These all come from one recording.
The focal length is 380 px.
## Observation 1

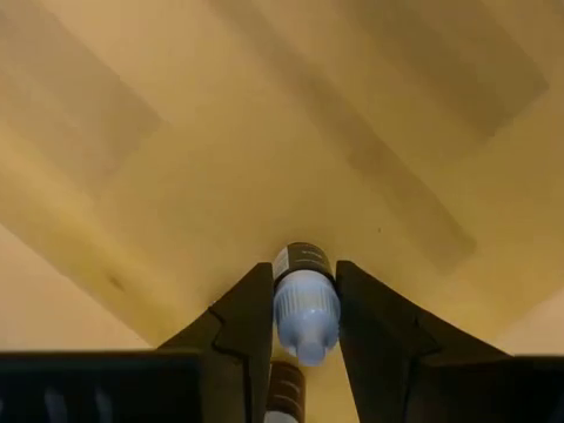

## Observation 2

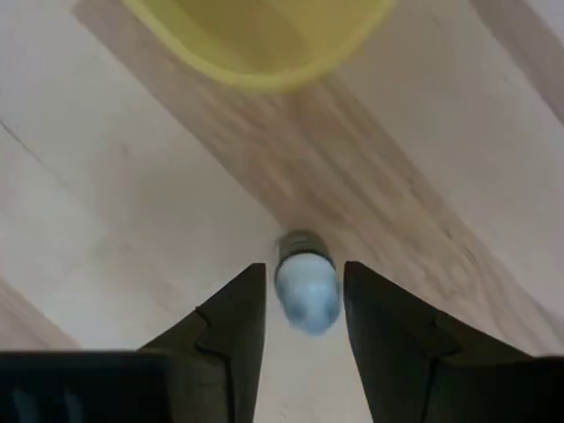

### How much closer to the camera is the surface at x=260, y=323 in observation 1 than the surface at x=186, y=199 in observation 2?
5.5 centimetres

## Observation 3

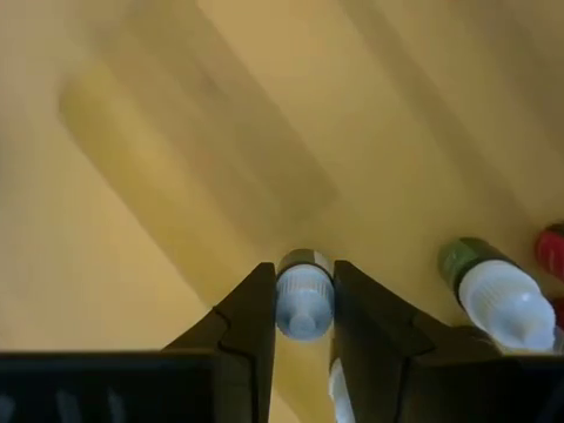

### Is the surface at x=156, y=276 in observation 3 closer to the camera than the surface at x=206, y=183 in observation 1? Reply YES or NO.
NO

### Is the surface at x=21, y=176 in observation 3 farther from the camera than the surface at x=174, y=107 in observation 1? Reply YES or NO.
YES

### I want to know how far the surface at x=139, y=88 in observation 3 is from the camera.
13.6 centimetres

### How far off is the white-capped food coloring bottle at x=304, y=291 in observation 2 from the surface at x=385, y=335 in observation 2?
3.3 centimetres

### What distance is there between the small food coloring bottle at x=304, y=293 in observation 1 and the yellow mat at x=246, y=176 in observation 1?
4.6 centimetres

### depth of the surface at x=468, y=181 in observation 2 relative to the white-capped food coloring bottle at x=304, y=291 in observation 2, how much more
2.3 centimetres

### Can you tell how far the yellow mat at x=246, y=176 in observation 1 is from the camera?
12.1 centimetres

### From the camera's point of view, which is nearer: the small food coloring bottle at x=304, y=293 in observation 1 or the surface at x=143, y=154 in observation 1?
the small food coloring bottle at x=304, y=293 in observation 1

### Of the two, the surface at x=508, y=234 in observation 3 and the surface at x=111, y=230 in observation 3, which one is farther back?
the surface at x=111, y=230 in observation 3

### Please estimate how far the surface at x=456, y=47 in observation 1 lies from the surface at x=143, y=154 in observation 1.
9.8 centimetres

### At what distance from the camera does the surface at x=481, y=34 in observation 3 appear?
11.5 centimetres

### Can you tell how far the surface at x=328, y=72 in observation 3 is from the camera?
12.4 centimetres

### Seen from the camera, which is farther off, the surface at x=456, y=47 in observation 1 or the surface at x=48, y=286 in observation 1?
the surface at x=48, y=286 in observation 1

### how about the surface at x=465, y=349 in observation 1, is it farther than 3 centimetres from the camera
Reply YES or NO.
YES

